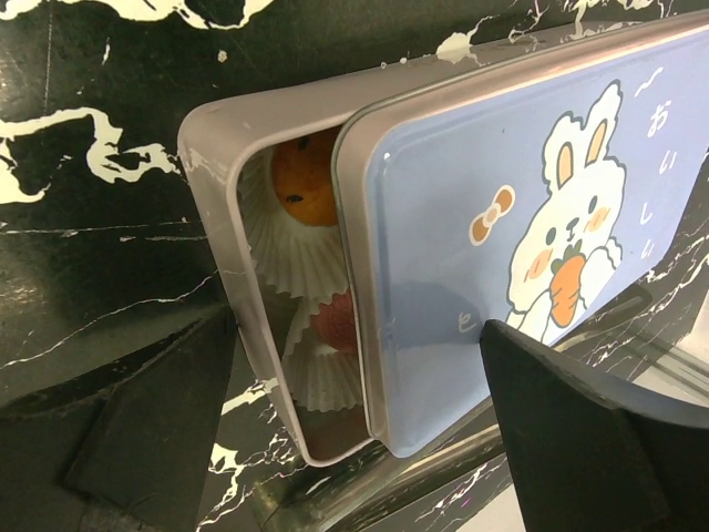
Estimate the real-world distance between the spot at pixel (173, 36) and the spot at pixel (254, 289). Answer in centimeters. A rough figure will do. 7 cm
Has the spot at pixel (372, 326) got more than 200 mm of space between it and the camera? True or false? False
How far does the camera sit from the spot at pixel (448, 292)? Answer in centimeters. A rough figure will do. 13 cm
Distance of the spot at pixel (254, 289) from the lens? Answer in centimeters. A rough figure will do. 11 cm
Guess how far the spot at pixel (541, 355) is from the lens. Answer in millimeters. 104 mm
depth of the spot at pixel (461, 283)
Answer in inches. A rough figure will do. 5 in
